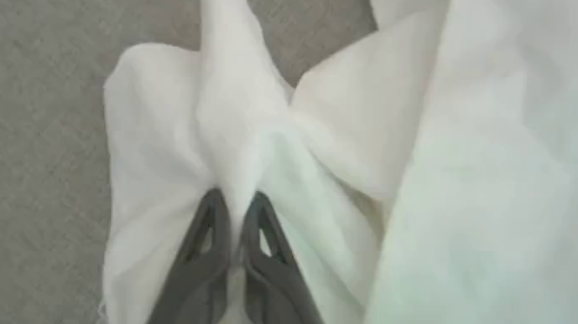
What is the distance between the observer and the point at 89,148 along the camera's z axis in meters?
0.132

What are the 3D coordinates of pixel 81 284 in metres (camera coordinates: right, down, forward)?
(-0.063, 0.038, 0.119)

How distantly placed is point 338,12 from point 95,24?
0.092 metres

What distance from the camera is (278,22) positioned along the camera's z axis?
6.14 inches

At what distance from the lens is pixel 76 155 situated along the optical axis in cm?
13.1

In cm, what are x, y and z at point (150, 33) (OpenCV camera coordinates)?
(-5.1, -4.8, 14.7)

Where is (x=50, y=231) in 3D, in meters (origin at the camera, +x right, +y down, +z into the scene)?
(-0.076, 0.023, 0.122)

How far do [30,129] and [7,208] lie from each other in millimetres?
29

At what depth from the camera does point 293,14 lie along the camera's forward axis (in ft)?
0.519

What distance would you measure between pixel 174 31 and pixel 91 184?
0.210 ft

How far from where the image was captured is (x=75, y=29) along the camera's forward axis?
0.143 metres

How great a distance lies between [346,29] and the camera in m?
0.160

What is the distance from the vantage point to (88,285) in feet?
0.390

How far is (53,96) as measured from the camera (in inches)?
5.33

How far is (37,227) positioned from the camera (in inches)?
4.79
